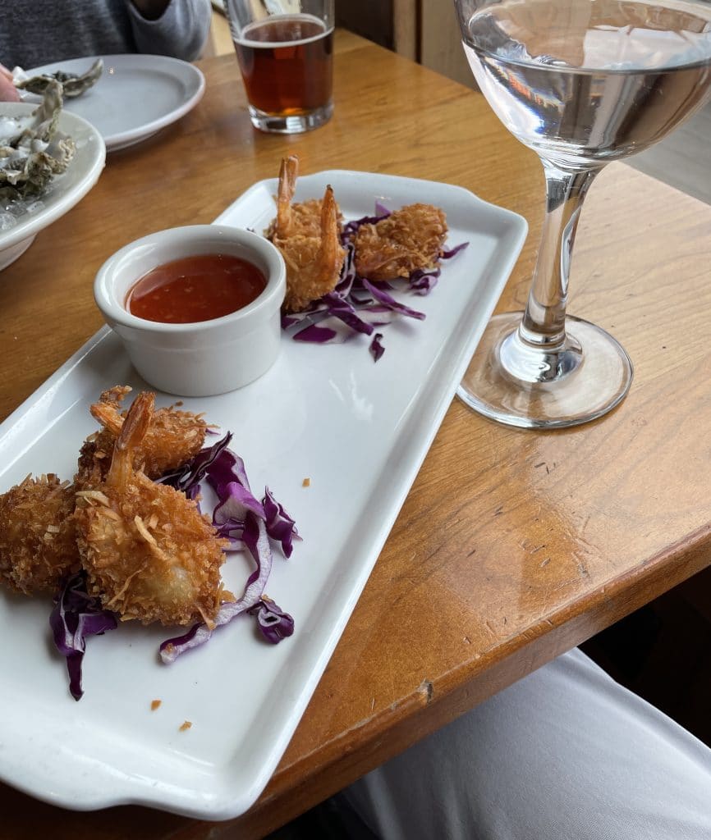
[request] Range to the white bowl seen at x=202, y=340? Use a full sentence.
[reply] The distance from the camera to the white bowl seen at x=202, y=340 is 46.2cm.
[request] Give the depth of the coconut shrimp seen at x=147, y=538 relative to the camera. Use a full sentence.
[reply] The camera is separated from the coconut shrimp seen at x=147, y=538 by 38.9cm.
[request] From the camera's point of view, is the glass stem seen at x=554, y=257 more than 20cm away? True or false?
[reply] True.
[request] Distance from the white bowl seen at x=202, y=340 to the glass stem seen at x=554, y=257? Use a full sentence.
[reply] Measured point to point, the glass stem seen at x=554, y=257 and the white bowl seen at x=202, y=340 are 15.2cm apart.
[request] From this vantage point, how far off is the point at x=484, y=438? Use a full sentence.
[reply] The camera sees the point at x=484, y=438 at a depth of 45.6cm.
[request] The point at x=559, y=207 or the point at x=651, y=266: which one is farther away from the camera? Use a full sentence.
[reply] Between the point at x=559, y=207 and the point at x=651, y=266, the greater distance from the camera belongs to the point at x=651, y=266.
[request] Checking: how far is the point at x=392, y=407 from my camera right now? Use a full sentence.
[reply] Looking through the camera, the point at x=392, y=407 is about 46.8cm away.
